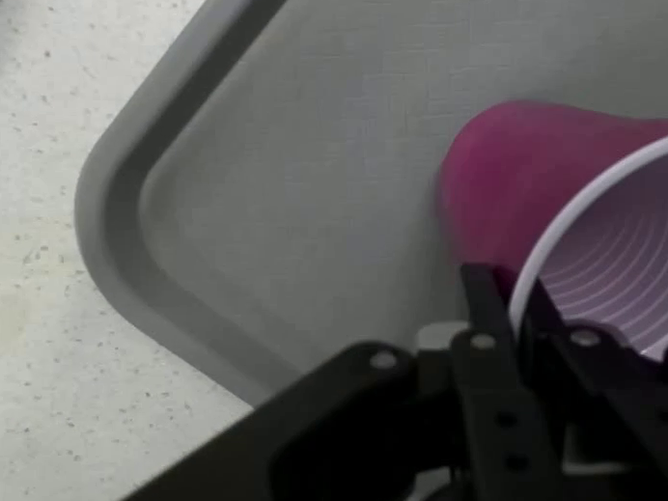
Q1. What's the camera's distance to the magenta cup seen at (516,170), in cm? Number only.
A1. 18.2

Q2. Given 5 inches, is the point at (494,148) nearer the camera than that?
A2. No.

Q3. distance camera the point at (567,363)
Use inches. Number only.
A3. 4.6

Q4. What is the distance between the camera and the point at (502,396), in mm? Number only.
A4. 102

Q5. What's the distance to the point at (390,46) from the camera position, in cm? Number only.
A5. 25.8

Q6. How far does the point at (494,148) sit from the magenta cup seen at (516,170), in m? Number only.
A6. 0.036

